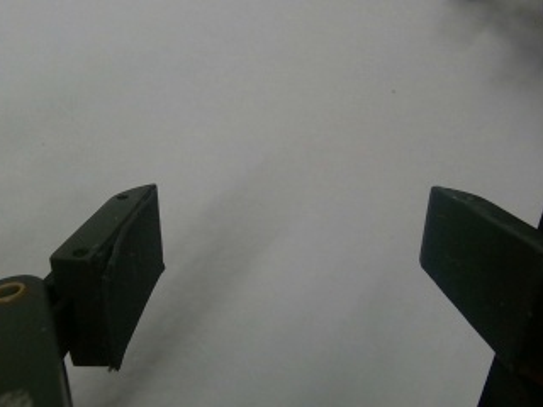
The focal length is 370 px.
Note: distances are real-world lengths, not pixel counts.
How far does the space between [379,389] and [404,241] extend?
7.0cm

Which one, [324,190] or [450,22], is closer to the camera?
[324,190]

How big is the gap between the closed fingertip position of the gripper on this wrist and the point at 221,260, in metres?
0.054

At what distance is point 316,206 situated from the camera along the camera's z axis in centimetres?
17.9

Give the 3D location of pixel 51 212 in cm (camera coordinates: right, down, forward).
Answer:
(-8.6, 0.4, 14.0)

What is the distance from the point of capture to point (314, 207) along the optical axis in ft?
0.584

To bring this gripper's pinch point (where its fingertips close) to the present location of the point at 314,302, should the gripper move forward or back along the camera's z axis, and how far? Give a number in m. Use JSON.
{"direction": "forward", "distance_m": 0.047}

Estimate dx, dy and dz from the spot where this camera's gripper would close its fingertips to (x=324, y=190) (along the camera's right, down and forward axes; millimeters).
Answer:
(21, -8, 72)

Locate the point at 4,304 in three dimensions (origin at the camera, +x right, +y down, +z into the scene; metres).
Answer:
(-0.045, 0.017, 0.060)

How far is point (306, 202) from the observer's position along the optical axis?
0.583ft

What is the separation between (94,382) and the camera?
0.407 feet

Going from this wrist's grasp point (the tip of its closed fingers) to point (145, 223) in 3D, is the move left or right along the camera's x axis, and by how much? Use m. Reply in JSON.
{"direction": "left", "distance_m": 0.035}

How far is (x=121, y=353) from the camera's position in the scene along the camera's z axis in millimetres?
74

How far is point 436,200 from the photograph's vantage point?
101mm

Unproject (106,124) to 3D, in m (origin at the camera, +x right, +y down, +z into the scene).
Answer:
(-0.074, -0.035, 0.161)

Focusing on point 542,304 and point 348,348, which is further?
point 348,348

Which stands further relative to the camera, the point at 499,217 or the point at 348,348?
the point at 348,348

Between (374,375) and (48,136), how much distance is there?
0.170 meters

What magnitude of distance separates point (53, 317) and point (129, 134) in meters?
0.117

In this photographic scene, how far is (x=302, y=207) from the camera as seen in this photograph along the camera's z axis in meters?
0.176

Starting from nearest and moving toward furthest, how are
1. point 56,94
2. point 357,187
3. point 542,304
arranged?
point 542,304 → point 56,94 → point 357,187

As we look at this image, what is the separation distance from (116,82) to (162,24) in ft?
0.153

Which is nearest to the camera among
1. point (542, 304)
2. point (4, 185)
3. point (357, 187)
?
point (542, 304)

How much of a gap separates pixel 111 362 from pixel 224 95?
5.75 inches

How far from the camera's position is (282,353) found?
147 millimetres

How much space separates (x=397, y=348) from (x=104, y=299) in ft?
0.448

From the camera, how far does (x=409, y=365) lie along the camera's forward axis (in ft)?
0.528
